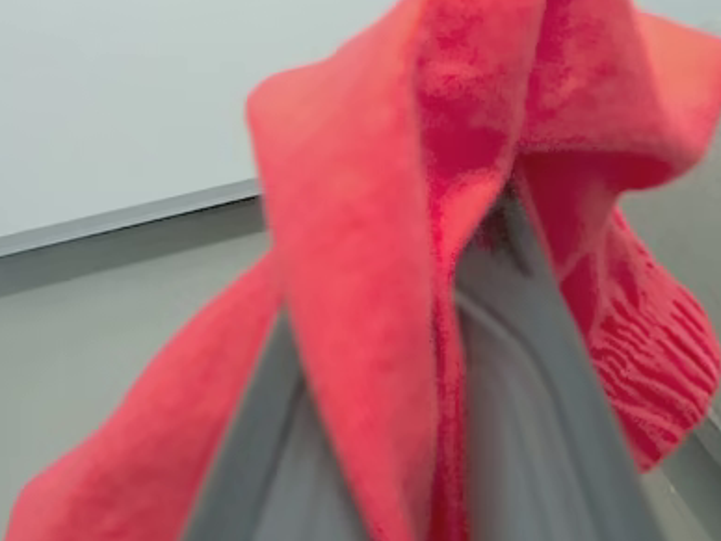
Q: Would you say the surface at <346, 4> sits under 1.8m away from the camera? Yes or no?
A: yes
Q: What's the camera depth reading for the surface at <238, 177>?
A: about 0.858m
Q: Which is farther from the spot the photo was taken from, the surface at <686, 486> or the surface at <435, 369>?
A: the surface at <686, 486>
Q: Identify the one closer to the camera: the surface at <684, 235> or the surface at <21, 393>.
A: the surface at <684, 235>
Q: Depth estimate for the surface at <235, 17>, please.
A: about 0.759m
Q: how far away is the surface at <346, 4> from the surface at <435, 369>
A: about 0.749m
